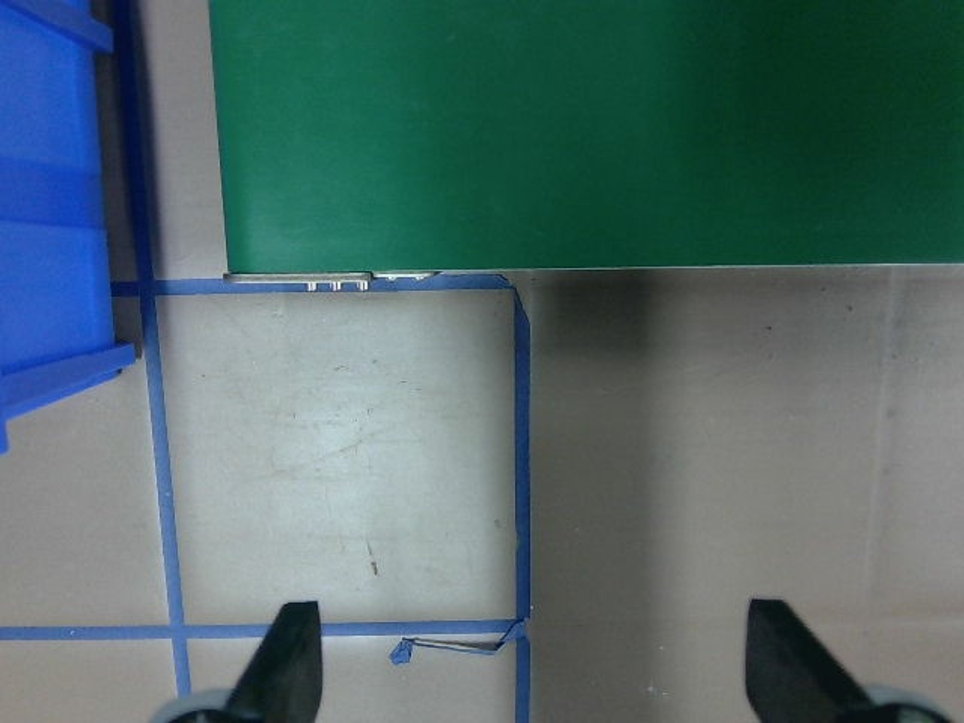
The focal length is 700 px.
**Lateral shift needed to align the end effector with the blue bin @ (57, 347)? A rough figure will do.**
Left 0.25 m

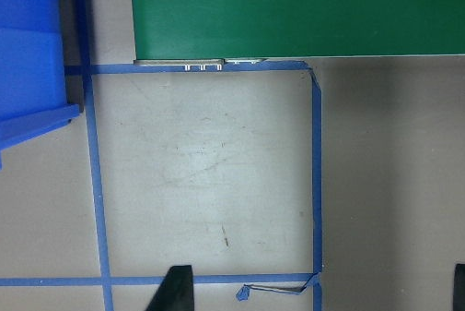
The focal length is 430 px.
**Lateral shift needed to align the end effector with the blue bin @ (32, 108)? A rough figure will do.**
Left 0.25 m

